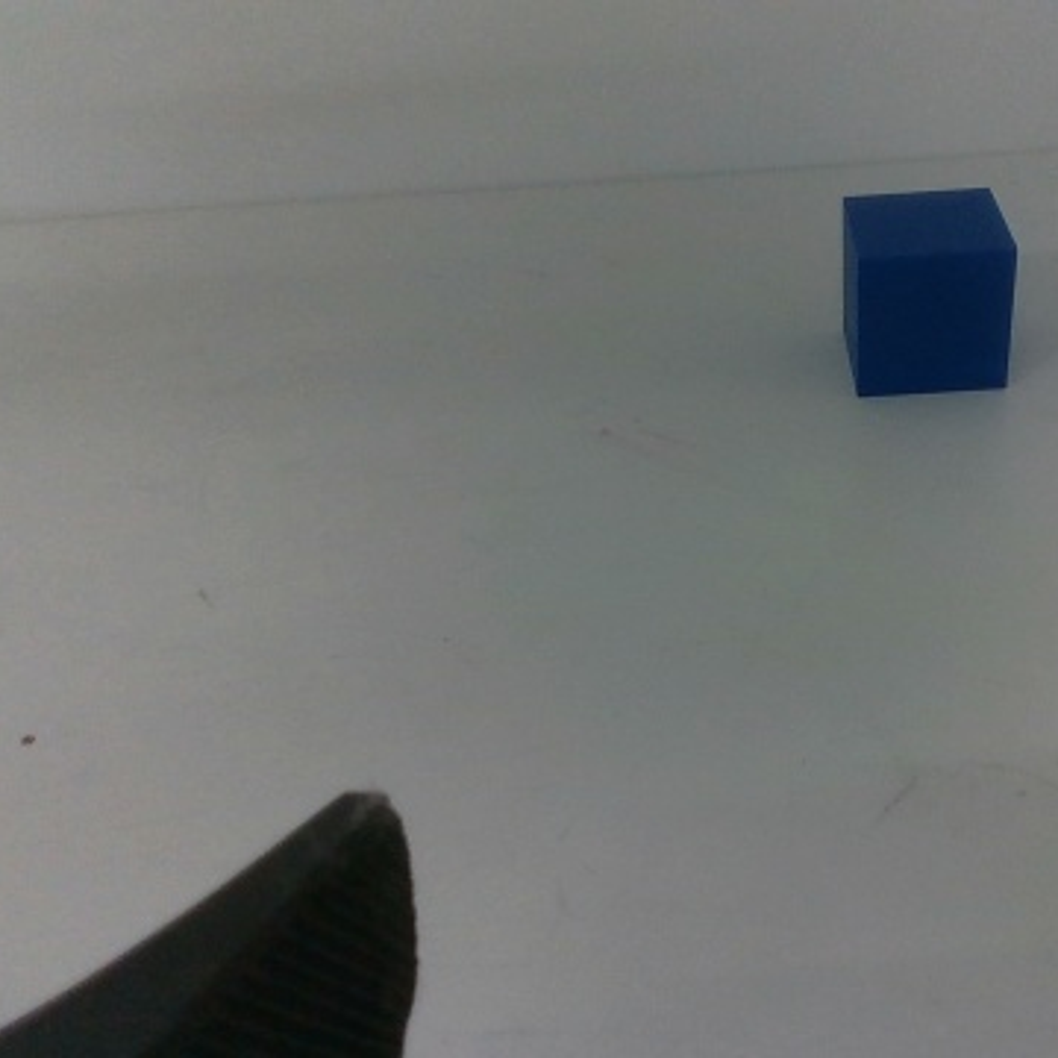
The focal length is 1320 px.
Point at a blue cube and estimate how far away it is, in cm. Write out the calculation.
Location: (930, 251)
Opposite edges: (930, 192), (930, 392)
Size in the image = 392 - 192 = 200 px
Physical size ≈ 6.9 cm
Distance from the camera = focal length · physical size / size in the image = 1320 · 6.9 / 200 = 45.5 cm
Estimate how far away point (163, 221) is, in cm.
61.6
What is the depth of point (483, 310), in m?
0.52
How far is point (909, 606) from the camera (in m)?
0.36
